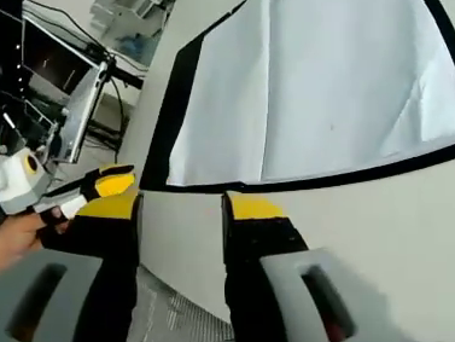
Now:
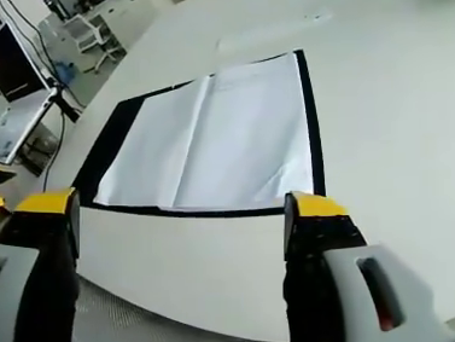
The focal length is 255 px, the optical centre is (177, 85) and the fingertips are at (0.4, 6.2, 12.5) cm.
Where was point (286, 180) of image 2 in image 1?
[431, 106]
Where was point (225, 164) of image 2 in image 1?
[326, 94]
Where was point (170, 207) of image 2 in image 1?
[259, 180]
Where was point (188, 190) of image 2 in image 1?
[279, 148]
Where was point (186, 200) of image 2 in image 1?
[278, 165]
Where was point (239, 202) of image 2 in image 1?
[359, 157]
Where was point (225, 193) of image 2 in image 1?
[334, 146]
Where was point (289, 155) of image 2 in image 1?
[420, 59]
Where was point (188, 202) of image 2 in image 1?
[282, 169]
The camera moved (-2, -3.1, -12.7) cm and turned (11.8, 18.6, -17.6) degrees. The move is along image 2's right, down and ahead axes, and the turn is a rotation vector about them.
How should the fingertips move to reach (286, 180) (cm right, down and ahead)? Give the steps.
Match in image 1: (431, 106)
Lens distortion: too large to triangulate
Depth by eye ≈ 26.4 cm
Right of the camera ≈ 12.8 cm
Down from the camera ≈ 11.1 cm
From the fingertips = (right, down, depth) - fingertips = (12.8, 11.1, 26.4) - (0.4, 6.2, 12.5) = (12.4, 4.9, 13.9) cm
If I closed now, would that point be between the fingertips? no
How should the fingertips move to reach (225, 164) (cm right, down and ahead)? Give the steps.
Match in image 1: (326, 94)
Lens distortion: too large to triangulate
Depth by eye ≈ 33.6 cm
Right of the camera ≈ 6.6 cm
Down from the camera ≈ 11.0 cm
From the fingertips = (right, down, depth) - fingertips = (6.6, 11.0, 33.6) - (0.4, 6.2, 12.5) = (6.2, 4.8, 21.1) cm
If I closed now, would that point be between the fingertips? no
